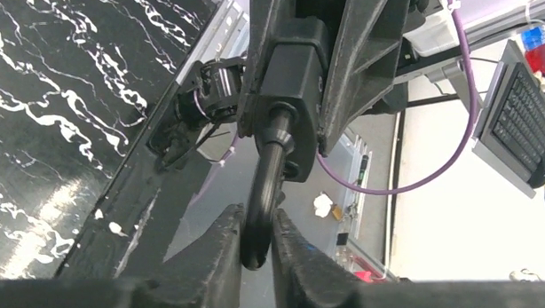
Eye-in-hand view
| farther from viewpoint the spot at pixel column 399, row 251 vs the spot at pixel column 177, row 280 | The spot at pixel column 399, row 251. |
| farthest of the spot at pixel column 533, row 106 and the spot at pixel column 23, row 94 | The spot at pixel column 533, row 106. |
| camera range to the spot at pixel column 189, row 238 | 23.1 inches. |
| farther from camera (the spot at pixel column 288, row 231 vs the spot at pixel column 183, row 174) | The spot at pixel column 183, row 174. |
| the spot at pixel column 533, row 106–the spot at pixel column 177, row 280 distance | 33.3 inches. |
| true distance the spot at pixel column 399, row 251 to the spot at pixel column 183, row 174 | 84.6 inches. |
